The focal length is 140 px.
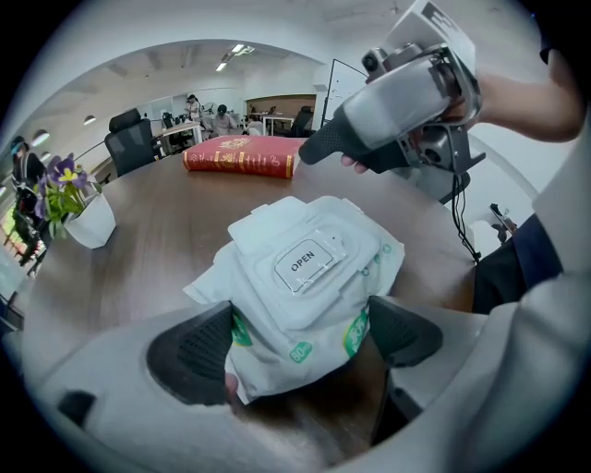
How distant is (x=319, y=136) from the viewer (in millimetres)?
122

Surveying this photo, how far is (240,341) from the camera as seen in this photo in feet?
0.299

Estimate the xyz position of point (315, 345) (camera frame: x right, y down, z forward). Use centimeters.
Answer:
(0.9, 6.7, 7.0)

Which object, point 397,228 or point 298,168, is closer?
point 397,228

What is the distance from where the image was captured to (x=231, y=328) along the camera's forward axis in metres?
0.094

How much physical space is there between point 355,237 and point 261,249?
0.085 m

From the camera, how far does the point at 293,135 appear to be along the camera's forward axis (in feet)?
9.670

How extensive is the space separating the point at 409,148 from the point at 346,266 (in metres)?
0.149

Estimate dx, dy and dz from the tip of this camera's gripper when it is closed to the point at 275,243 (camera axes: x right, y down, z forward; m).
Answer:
(-0.029, -0.045, 0.007)

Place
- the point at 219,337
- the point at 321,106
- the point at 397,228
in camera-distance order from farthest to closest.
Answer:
1. the point at 321,106
2. the point at 397,228
3. the point at 219,337

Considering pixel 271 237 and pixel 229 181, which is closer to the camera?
pixel 271 237

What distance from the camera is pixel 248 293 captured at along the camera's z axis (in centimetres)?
8.8

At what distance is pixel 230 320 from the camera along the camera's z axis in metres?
0.093

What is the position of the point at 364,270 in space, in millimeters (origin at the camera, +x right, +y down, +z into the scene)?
(51, 29, 104)

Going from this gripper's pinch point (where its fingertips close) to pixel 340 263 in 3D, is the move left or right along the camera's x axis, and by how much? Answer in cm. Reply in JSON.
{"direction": "right", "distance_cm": 2.3}

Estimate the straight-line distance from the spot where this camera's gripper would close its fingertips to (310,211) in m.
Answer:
0.089

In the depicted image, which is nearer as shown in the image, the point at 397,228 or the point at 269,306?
the point at 269,306

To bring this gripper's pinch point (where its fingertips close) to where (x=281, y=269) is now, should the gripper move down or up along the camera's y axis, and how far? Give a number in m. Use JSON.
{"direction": "up", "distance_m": 0.027}

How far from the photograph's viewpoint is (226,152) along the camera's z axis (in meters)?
0.248

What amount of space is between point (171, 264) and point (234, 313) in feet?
0.339

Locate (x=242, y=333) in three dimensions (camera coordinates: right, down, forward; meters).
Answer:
(-0.045, 0.077, 0.090)

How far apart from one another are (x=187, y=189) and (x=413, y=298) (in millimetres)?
395

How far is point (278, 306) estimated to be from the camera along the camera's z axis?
82 millimetres

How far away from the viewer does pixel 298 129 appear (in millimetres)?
2822

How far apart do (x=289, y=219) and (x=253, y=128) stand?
4.296 meters

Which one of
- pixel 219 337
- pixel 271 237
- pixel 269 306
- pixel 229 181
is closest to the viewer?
pixel 219 337

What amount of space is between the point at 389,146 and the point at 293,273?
0.527ft
